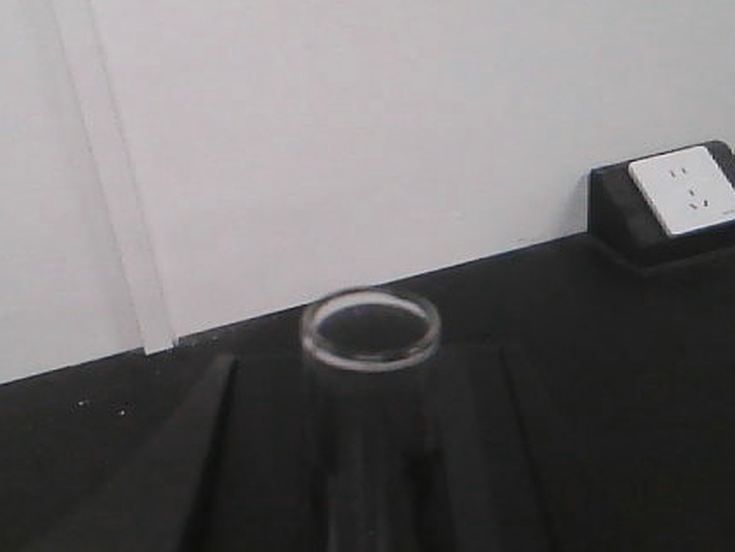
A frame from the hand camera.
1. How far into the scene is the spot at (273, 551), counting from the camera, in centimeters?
8.4 cm
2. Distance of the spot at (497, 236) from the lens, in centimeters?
82.4 cm
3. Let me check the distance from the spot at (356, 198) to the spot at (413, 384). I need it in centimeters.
66.5 cm
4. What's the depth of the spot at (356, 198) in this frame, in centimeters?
75.7 cm
